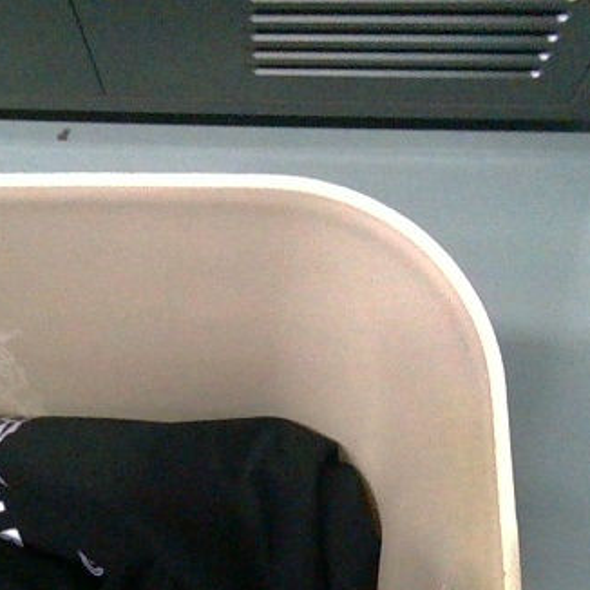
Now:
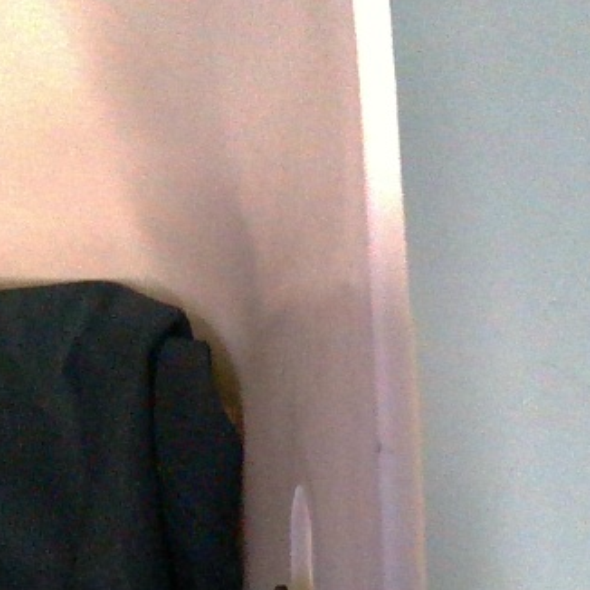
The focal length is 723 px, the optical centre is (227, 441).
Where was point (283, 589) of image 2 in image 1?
on the gripper
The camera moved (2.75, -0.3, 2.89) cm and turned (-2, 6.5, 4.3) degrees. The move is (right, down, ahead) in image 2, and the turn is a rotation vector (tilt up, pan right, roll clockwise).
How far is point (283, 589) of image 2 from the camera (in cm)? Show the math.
Match in image 1: it moves with the camera, so can't triangulate
Depth ~ 9.5 cm
